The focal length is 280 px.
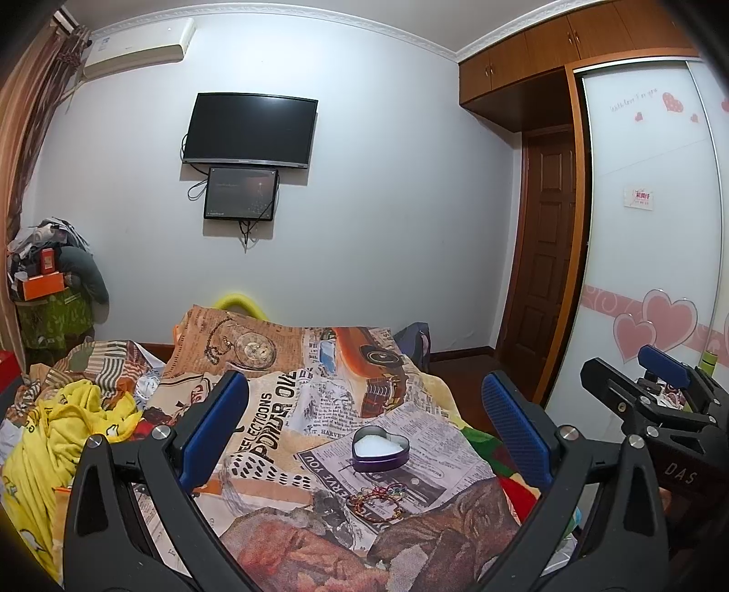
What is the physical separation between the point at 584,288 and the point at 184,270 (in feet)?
6.780

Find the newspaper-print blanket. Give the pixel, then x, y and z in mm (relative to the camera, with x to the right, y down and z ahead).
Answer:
(283,410), at (-165, 234, 509)

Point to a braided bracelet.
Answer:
(376,497)

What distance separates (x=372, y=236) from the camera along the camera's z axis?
1.710 m

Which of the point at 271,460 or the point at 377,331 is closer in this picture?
the point at 271,460

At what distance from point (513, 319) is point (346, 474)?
6.968ft

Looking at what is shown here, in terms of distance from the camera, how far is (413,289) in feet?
6.247

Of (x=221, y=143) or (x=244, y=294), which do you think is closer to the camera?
(x=221, y=143)

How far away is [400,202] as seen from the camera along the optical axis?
1.720 metres

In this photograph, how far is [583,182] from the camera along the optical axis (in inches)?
35.75

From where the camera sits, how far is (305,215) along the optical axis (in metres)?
1.536

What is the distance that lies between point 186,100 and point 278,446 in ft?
5.900

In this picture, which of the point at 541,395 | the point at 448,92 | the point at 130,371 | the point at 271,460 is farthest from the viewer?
the point at 448,92

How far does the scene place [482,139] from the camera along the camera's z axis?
183.0 cm

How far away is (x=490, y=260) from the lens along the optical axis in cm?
211.4

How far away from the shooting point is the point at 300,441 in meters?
0.438

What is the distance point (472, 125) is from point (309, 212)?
143.9cm

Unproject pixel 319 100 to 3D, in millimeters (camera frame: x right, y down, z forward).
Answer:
(-279, -1164, 1382)

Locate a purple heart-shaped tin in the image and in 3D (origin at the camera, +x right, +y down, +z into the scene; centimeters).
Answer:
[379,450], at (2.4, 26.7, 42.4)

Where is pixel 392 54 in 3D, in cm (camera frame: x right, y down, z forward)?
(19.1, -168.6, 143.1)
